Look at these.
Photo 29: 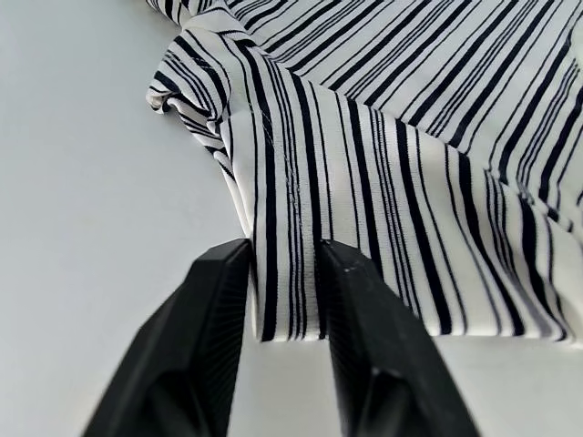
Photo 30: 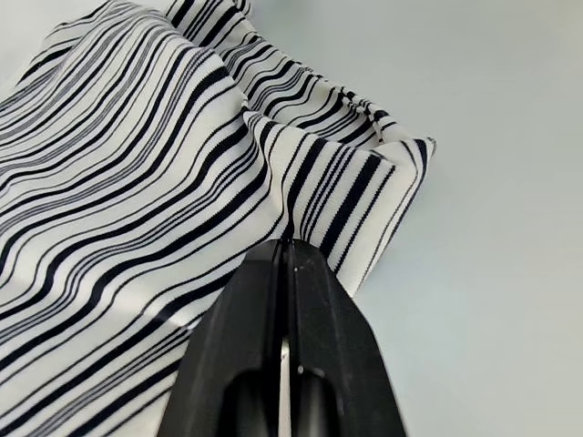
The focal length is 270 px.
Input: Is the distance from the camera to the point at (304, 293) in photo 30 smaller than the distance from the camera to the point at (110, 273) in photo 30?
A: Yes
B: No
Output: A
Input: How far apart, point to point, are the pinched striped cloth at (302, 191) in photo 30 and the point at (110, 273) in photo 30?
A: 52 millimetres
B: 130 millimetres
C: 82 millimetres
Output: C
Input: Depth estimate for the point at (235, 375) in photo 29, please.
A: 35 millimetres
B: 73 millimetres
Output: B
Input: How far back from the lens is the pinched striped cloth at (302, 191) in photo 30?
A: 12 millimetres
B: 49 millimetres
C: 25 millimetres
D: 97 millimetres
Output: D
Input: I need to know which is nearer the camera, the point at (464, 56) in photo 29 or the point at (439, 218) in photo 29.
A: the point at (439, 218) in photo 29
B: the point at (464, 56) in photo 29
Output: A
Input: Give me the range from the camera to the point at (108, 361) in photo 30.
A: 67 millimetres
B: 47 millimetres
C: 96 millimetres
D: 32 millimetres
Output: C
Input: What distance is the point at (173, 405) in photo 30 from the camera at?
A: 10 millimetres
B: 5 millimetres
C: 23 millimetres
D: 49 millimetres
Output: D
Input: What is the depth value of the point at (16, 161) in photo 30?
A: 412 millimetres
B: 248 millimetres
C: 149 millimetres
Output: C
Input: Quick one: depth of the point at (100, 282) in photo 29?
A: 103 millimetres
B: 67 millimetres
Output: A
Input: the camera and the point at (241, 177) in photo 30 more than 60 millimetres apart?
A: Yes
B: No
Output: A
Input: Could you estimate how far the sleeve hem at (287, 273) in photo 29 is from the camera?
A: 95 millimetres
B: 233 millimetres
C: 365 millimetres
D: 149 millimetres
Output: A
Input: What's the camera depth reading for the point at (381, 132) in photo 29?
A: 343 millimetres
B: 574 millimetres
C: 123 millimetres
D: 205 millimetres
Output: C
